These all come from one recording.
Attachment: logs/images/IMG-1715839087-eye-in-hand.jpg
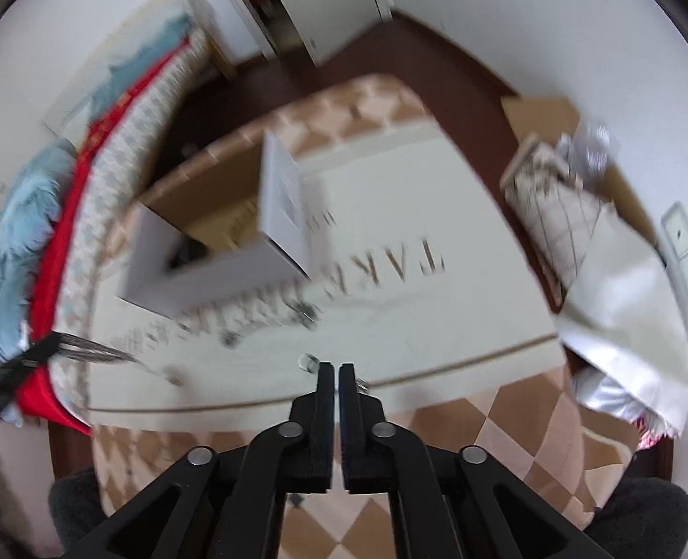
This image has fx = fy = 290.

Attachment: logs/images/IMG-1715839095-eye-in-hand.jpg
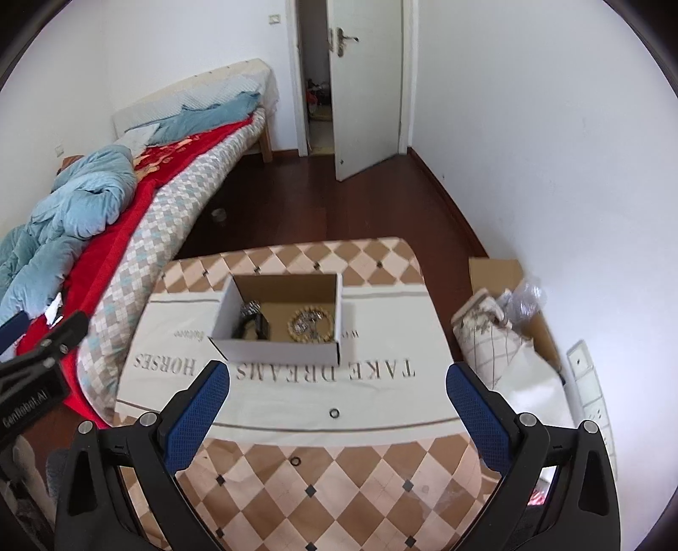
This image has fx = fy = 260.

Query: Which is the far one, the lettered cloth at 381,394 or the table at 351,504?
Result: the lettered cloth
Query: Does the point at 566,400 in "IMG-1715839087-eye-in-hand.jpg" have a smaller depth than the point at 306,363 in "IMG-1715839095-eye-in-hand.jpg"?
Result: yes
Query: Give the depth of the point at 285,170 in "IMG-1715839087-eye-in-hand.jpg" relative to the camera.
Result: 24.4 centimetres
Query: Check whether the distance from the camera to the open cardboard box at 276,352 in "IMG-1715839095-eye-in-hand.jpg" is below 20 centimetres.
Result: no
